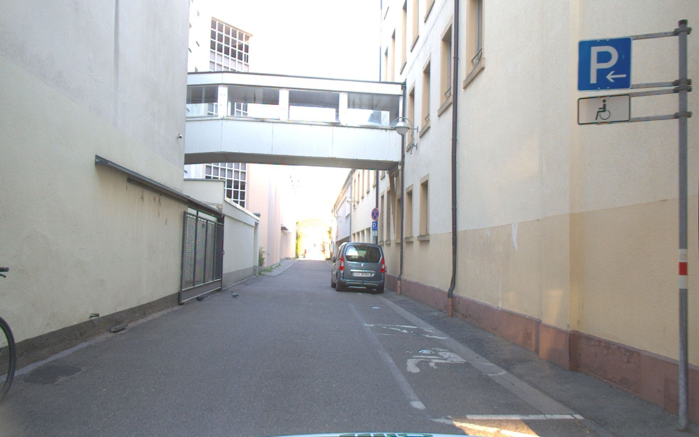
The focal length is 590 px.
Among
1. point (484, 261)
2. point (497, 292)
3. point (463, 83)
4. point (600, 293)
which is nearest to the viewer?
point (600, 293)

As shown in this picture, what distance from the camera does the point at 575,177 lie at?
6854 millimetres

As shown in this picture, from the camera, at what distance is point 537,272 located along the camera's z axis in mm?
8206

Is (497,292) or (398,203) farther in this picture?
(398,203)

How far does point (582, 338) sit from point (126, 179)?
267 inches

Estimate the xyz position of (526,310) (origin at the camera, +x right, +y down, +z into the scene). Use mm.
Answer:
(2496, 1324, 8579)

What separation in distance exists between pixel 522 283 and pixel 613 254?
2.65 metres

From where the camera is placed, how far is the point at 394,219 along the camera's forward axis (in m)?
23.4

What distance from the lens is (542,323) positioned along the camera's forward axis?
7889mm

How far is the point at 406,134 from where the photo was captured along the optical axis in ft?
59.3

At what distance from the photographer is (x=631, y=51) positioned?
15.5 ft

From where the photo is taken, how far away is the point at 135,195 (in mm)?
9589

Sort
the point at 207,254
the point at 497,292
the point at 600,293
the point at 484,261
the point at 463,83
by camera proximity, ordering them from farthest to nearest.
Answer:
the point at 207,254
the point at 463,83
the point at 484,261
the point at 497,292
the point at 600,293

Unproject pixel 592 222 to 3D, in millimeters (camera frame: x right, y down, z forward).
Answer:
(2656, 82, 6575)

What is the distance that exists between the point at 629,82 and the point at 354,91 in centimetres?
1645

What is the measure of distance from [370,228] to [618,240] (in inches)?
1086

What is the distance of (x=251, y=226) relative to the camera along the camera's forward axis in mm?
27436

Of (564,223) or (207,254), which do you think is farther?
(207,254)

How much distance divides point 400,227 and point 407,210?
2639 mm

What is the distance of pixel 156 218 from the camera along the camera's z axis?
10.9m

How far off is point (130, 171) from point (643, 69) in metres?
7.46

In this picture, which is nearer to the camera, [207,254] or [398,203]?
[207,254]

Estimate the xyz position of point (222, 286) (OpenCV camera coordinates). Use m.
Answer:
(-4.22, 2.17, 18.76)
